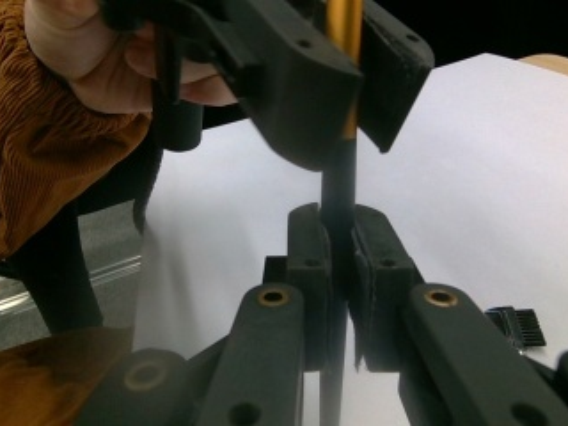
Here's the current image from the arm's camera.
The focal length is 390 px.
<question>Checking: how far is pixel (508, 155) from my camera right now?
A. 338 mm
B. 534 mm
C. 213 mm</question>
<answer>A. 338 mm</answer>
<question>Which is the far one, pixel (325, 107) or pixel (236, 148)?
A. pixel (325, 107)
B. pixel (236, 148)</question>
<answer>B. pixel (236, 148)</answer>
<question>Say whether pixel (267, 229) is located less than 200 mm from the camera that shot this.
A. No
B. Yes</question>
<answer>A. No</answer>
